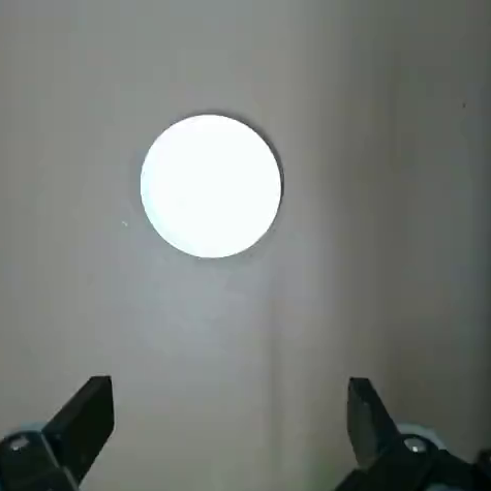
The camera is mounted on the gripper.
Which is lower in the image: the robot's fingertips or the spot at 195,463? the spot at 195,463
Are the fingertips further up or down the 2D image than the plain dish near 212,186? down
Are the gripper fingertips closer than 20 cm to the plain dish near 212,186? no
